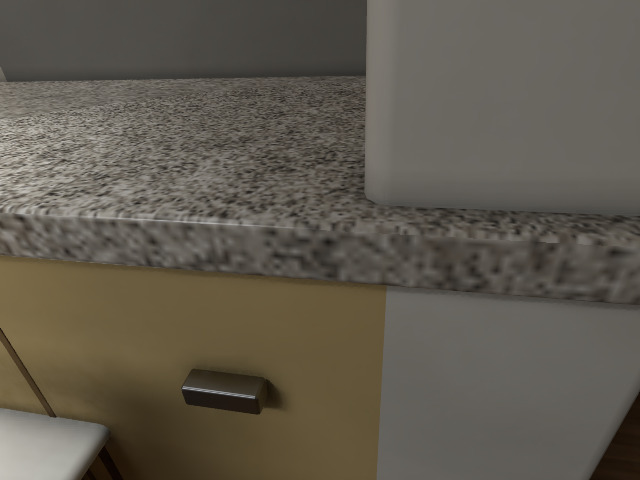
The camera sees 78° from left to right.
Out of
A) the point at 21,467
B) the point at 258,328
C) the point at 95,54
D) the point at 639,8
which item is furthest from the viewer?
the point at 95,54

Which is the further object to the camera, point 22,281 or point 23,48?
point 23,48

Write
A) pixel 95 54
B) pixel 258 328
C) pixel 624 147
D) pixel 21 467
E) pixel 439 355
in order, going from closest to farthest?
pixel 624 147
pixel 439 355
pixel 258 328
pixel 21 467
pixel 95 54

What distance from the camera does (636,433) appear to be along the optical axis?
3.822 feet

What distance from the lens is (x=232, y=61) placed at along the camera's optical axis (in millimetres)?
1139

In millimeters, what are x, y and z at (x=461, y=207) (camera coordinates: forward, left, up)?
(393, -141, 32)

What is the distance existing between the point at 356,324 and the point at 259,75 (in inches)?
35.34

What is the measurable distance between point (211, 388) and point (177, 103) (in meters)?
0.628

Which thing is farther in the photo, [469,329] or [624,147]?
[469,329]

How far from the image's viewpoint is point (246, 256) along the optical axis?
41.2 cm

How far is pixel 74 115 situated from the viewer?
2.721 feet

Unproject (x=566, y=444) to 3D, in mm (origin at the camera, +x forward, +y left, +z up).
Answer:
(544, -339, -281)

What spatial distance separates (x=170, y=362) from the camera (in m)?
0.614

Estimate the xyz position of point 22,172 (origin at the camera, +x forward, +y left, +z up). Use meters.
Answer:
(0.543, 0.409, 0.093)

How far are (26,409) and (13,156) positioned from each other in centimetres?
50.7

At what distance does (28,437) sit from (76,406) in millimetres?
108

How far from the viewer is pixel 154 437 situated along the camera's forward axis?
74.5cm

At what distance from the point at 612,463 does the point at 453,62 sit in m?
1.290

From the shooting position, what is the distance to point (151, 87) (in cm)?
107.9

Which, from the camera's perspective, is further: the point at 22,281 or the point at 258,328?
the point at 22,281

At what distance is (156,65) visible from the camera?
46.71 inches

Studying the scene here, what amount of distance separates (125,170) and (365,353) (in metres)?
0.404

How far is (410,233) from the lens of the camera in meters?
0.365
